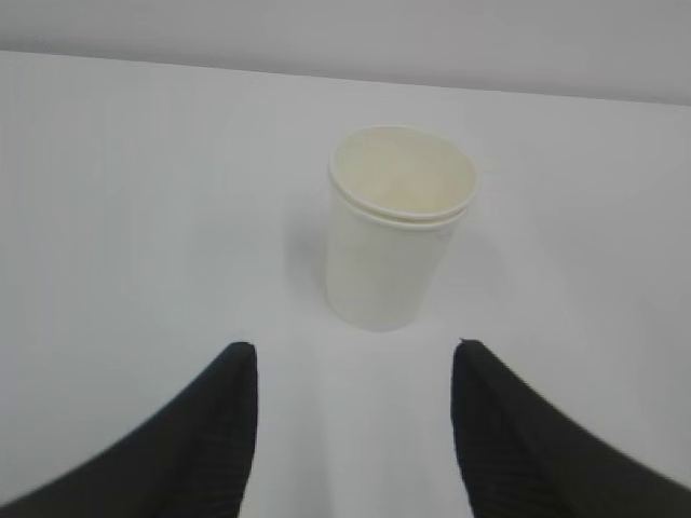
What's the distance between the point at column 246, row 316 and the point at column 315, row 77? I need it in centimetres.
29.0 centimetres
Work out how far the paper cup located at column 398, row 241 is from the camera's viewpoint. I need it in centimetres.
22.1 centimetres
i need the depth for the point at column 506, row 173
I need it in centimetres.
40.6 centimetres
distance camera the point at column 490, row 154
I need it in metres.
0.423 metres
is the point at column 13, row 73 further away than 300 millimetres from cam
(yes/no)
yes
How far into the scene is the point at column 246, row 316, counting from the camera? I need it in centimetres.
27.0 centimetres
